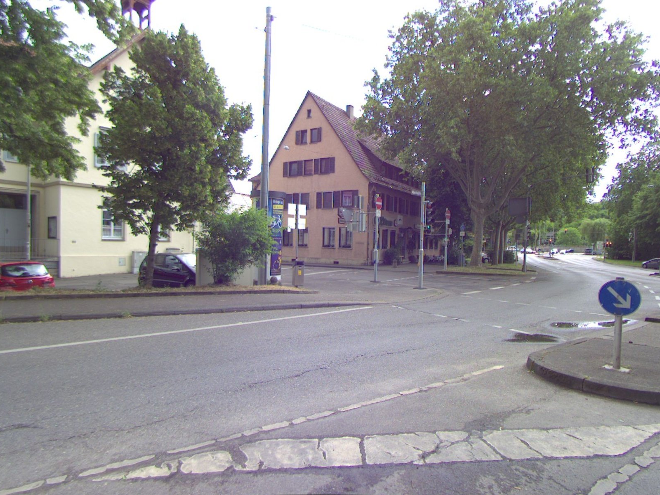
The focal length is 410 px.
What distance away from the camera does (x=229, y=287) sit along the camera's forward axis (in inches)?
445

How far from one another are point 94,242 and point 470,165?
26026mm

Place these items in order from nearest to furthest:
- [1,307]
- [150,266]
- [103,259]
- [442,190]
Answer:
[1,307], [150,266], [103,259], [442,190]

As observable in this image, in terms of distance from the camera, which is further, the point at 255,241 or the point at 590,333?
the point at 255,241

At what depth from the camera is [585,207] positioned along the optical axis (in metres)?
51.6

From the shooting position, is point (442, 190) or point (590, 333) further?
point (442, 190)

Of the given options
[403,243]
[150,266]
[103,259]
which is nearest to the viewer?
[150,266]

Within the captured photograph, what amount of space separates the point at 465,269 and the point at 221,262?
1853cm

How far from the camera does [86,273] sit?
20788 millimetres

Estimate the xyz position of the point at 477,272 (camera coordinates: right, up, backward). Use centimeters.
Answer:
(909, -150, -2524)

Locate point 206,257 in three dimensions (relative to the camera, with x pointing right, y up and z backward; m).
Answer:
(-4.13, -0.33, -13.50)

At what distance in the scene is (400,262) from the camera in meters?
33.9

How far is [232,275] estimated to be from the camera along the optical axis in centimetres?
1402

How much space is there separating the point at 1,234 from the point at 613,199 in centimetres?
8671

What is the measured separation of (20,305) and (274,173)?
30510 mm

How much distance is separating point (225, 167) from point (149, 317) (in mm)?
5140

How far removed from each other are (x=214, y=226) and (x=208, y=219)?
27 cm

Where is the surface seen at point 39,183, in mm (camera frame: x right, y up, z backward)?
(-15519, 3278, -21481)

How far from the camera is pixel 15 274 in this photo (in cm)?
1204

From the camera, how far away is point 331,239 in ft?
113

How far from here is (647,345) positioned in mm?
6033

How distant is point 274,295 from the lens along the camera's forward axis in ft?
34.8
